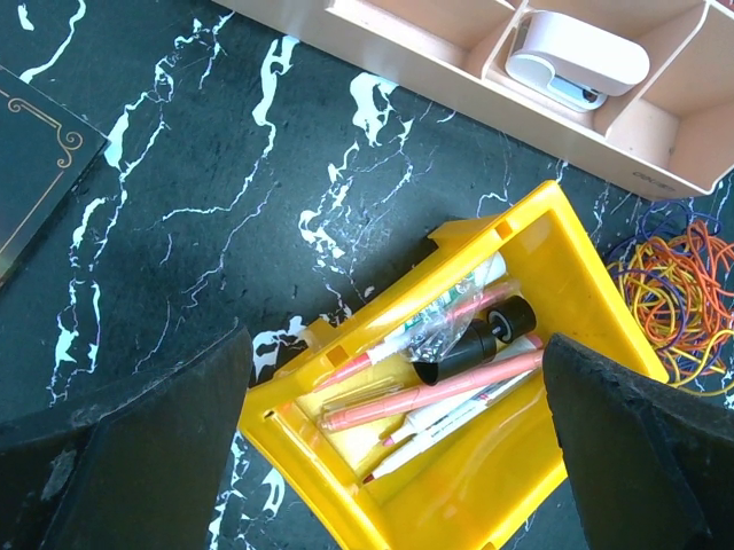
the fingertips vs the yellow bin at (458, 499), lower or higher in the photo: Higher.
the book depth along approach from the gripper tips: 10.1 centimetres.
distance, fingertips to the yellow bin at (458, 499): 14.2 centimetres.
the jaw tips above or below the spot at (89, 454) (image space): Above.
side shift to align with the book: Left by 16.9 centimetres.
